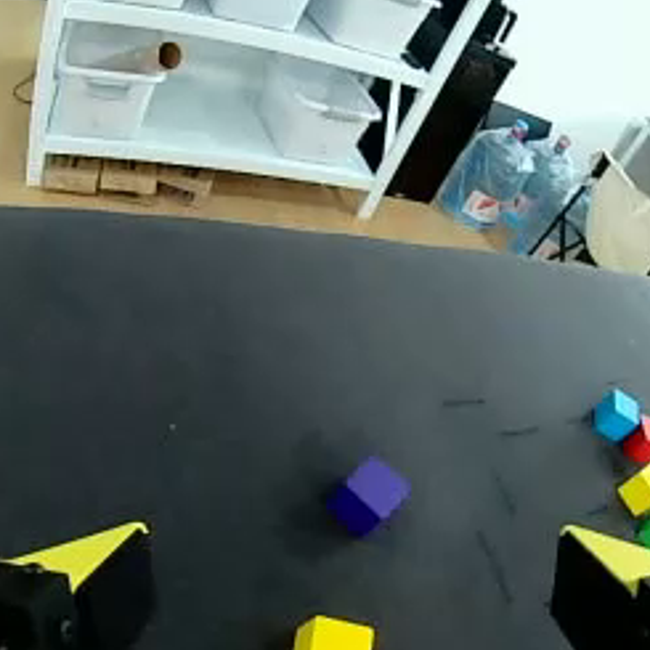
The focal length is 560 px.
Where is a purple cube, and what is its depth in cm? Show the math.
Position in the image: (375, 489)
Edges: (342, 522), (394, 470)
Size in the image = √((394 − 342)² + (522 − 470)²) = 74 px
Real size ≈ 4.2 cm
Distance from the camera = focal length × real size / size in the image = 560 × 4.2 / 74 = 31.8 cm
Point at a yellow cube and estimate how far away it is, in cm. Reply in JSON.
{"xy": [335, 648], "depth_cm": 22.7}
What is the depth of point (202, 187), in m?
1.612
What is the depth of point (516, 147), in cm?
210.9
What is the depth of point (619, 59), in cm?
243.6
